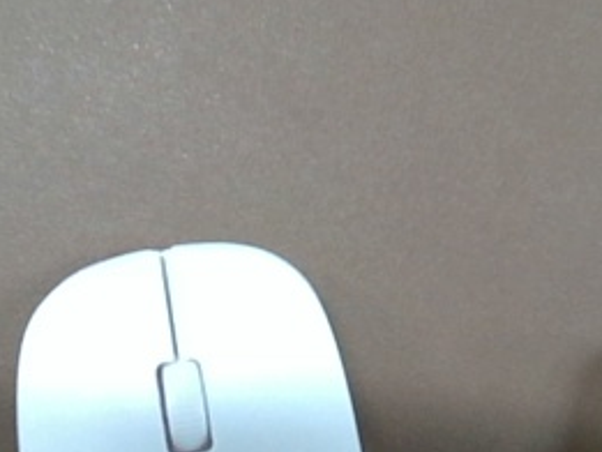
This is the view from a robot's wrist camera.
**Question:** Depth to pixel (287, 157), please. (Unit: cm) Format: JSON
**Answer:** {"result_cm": 17.3}

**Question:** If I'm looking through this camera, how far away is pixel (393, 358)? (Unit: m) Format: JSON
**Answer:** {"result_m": 0.175}

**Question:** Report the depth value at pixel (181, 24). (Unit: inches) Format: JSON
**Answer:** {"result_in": 6.7}

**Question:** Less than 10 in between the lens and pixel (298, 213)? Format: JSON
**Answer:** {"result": true}

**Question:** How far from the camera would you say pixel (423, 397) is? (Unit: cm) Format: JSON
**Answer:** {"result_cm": 17.6}

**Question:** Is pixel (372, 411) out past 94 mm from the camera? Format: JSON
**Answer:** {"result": true}

